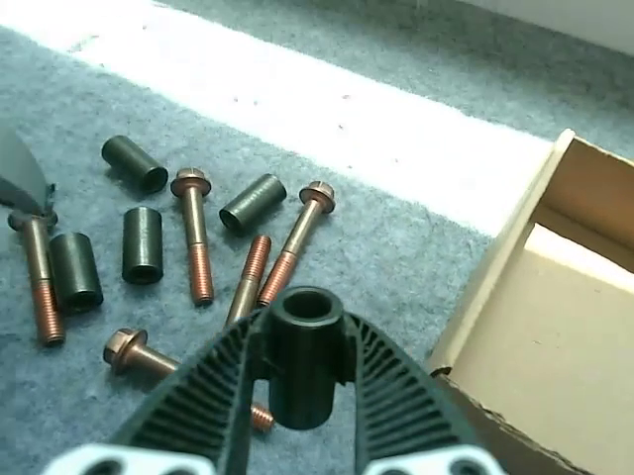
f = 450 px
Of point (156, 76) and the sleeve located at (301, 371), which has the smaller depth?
That's the sleeve located at (301, 371).
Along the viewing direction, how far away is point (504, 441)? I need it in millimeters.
About 154 mm.
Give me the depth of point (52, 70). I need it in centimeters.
Roughly 29.1 cm.
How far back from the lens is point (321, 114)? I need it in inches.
About 11.6 in from the camera.
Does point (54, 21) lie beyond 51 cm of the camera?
No.
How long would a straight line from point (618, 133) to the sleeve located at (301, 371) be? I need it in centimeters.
They're about 31.2 cm apart.
